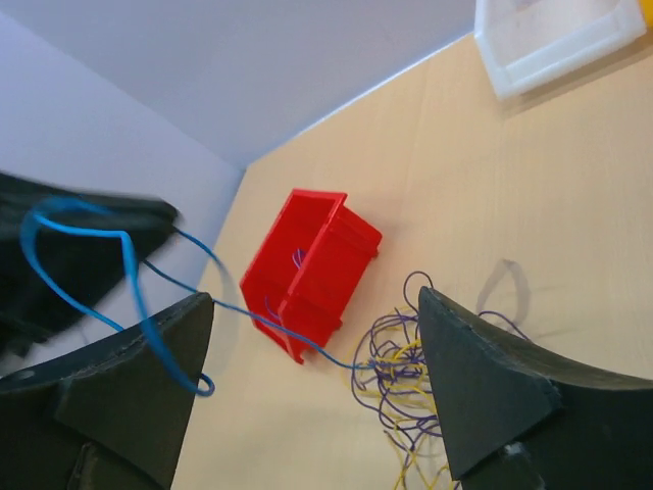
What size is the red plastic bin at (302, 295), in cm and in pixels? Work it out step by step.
Actual size ≈ 14.9 cm
Opposite edges: (280, 323), (346, 194)
Apparent size = √((346 − 280)² + (323 − 194)²) = 145 px
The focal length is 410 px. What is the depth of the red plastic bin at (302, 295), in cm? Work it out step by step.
Depth = focal length × actual size ÷ apparent size = 410 × 14.9 ÷ 145 = 42.1 cm
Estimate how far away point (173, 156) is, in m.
0.887
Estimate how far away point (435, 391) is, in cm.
12.9
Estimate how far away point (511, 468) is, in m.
0.075
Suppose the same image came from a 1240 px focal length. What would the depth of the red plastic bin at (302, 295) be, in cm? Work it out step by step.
Depth = focal length × actual size ÷ apparent size = 1240 × 14.9 ÷ 145 = 127.4 cm
